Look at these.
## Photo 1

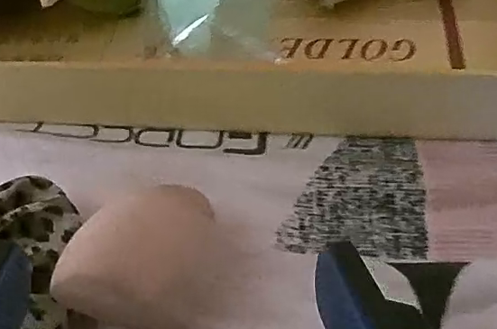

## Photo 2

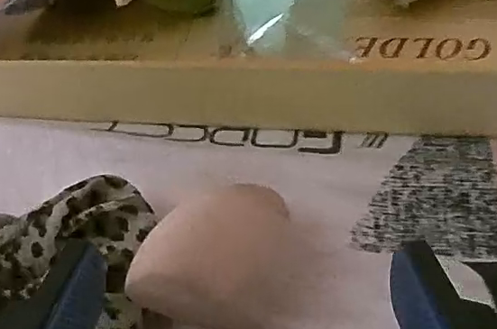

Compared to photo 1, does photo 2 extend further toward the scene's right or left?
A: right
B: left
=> B
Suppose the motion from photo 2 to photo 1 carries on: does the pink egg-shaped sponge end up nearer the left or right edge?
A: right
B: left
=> B
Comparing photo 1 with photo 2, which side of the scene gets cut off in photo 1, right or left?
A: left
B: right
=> A
